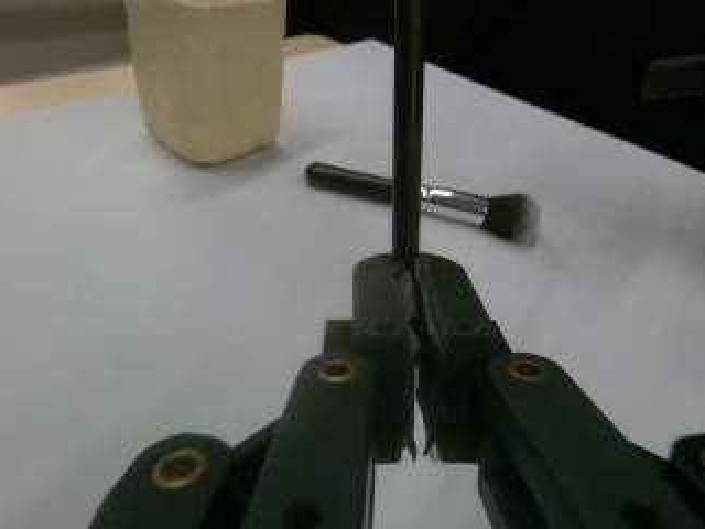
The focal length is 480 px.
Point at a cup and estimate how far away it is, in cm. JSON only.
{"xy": [205, 42], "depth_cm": 27.9}
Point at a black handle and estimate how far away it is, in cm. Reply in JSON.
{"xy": [329, 177], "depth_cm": 33.4}
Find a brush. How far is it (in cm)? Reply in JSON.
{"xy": [510, 212], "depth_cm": 31.8}
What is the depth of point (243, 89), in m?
0.315
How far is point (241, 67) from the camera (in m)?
0.304
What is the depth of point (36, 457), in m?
0.176
